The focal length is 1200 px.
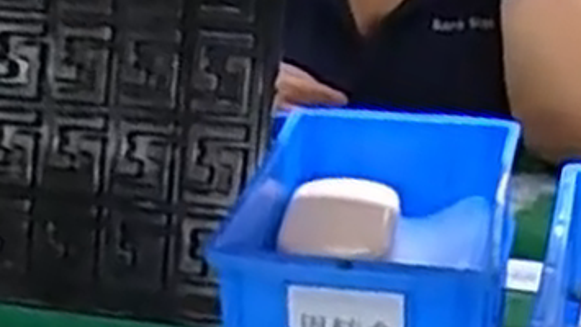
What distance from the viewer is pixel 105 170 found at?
2.454 feet

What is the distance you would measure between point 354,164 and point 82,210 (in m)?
0.176

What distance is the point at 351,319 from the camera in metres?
0.553

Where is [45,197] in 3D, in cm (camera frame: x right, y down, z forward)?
(-15.6, 2.1, 76.3)

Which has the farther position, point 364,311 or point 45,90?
point 45,90

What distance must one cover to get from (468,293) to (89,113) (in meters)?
0.309

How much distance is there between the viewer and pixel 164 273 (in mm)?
736

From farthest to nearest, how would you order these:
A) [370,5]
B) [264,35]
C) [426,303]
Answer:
1. [370,5]
2. [264,35]
3. [426,303]

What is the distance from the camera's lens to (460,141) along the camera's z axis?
2.293 ft

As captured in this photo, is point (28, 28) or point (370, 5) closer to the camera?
point (28, 28)

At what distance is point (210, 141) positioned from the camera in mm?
731

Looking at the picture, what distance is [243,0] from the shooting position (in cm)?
72.1

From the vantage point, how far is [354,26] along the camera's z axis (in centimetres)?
107.1

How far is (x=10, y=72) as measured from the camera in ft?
2.518

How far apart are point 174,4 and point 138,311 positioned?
191 millimetres

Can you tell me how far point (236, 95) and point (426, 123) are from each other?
11.5 centimetres

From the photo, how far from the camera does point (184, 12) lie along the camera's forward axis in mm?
733

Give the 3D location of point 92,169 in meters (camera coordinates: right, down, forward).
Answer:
(-0.124, 0.004, 0.751)

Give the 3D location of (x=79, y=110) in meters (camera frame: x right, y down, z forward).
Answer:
(-0.132, -0.033, 0.753)

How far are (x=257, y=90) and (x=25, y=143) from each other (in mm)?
157

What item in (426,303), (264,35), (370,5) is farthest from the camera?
(370,5)

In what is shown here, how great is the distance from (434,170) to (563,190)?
0.077 m

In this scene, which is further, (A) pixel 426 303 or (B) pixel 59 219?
(B) pixel 59 219
